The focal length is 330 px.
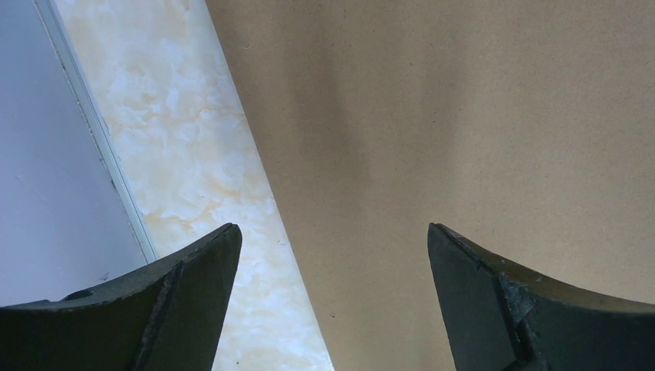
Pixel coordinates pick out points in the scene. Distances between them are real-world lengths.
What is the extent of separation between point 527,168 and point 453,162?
0.042 meters

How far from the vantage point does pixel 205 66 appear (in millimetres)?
198

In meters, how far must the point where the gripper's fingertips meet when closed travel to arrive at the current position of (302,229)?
0.085

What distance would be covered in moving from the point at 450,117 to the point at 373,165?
52 mm

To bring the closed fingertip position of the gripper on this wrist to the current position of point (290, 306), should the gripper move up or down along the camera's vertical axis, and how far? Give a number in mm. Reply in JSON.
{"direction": "down", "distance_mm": 75}

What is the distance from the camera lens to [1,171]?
21.4 centimetres

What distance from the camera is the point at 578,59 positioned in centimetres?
16.8

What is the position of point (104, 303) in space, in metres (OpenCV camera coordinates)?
(-0.042, 0.022, 0.061)

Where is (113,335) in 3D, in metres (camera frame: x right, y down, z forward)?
(-0.042, 0.028, 0.063)

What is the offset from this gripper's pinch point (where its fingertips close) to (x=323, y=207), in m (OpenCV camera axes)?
(-0.007, -0.005, 0.073)

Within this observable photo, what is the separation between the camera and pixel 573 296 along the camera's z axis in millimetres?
69

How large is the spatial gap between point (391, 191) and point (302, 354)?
0.167 metres

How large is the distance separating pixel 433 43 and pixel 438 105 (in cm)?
3.3

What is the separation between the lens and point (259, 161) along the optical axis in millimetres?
217

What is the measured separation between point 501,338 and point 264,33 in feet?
0.590

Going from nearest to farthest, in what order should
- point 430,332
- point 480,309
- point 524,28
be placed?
point 480,309 < point 524,28 < point 430,332

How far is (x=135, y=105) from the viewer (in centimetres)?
21.4

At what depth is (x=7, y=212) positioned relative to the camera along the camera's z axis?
21.6 centimetres

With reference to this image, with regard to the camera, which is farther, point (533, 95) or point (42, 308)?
point (533, 95)

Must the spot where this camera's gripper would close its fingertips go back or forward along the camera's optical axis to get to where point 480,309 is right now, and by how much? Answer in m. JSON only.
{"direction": "back", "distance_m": 0.055}

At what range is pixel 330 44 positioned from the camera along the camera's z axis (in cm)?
18.3

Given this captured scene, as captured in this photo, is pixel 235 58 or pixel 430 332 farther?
pixel 430 332

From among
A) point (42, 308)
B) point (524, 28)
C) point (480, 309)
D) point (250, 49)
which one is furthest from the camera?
point (250, 49)

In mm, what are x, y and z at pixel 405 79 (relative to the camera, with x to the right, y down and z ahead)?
(40, -58, 184)

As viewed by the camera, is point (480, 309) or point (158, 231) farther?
point (158, 231)

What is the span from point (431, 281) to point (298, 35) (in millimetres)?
179

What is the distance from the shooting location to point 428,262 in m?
0.225
